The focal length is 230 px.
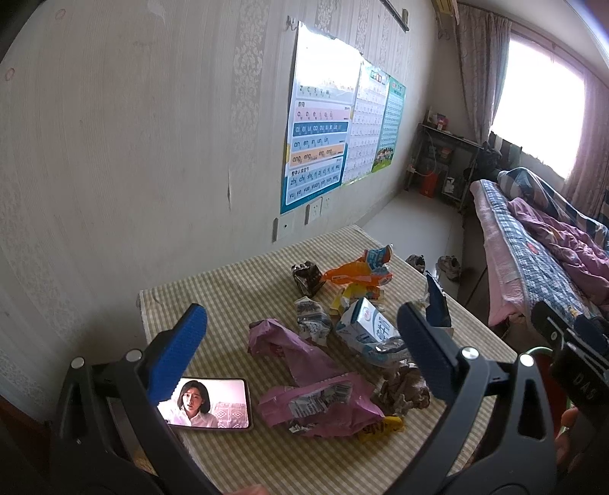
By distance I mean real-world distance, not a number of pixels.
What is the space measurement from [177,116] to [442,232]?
184.9cm

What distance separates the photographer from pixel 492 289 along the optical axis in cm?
56.5

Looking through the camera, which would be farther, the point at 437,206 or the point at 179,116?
the point at 437,206

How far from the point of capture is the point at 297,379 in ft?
0.854

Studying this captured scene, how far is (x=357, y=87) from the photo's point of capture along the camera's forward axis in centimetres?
77.3

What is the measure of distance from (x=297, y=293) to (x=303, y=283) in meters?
0.025

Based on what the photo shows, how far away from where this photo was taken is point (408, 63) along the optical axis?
109.8cm

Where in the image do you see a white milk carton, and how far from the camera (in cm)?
(367, 324), 27.1 cm

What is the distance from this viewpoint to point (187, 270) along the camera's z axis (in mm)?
517

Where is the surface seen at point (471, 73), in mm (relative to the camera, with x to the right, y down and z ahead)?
(1798, -1769, 1518)

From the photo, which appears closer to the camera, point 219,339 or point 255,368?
point 255,368

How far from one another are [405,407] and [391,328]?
117 millimetres

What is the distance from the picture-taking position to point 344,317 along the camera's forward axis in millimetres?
293

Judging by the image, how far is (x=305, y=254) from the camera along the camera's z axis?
504mm

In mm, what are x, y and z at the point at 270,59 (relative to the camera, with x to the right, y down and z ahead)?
(-77, -420, 424)

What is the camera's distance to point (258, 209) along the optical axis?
64.7 cm

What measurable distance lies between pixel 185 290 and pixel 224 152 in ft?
0.979

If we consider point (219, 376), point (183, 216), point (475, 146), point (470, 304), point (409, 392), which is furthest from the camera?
point (475, 146)
